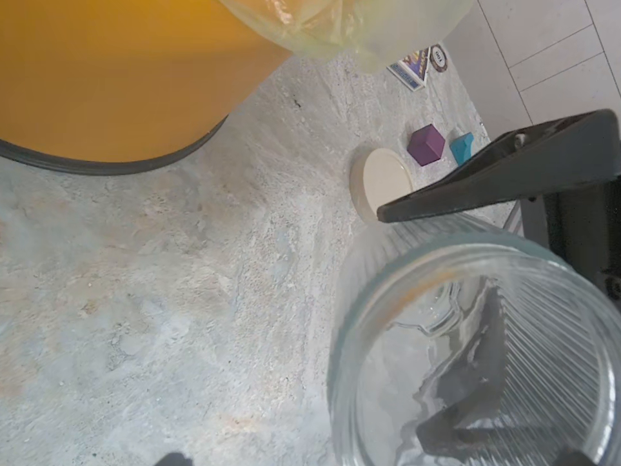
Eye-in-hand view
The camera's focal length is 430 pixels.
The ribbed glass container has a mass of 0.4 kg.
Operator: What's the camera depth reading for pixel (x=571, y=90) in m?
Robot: 0.563m.
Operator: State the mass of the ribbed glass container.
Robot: The ribbed glass container has a mass of 0.4 kg.
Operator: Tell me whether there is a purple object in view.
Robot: Yes, there is a purple object in view.
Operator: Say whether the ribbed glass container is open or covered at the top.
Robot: The ribbed glass container is open at the top.
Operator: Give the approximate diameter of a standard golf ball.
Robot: About 43 mm
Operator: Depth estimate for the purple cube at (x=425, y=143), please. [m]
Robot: 0.475m.
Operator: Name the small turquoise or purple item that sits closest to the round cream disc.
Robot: The purple cube sits closest to the round cream disc.
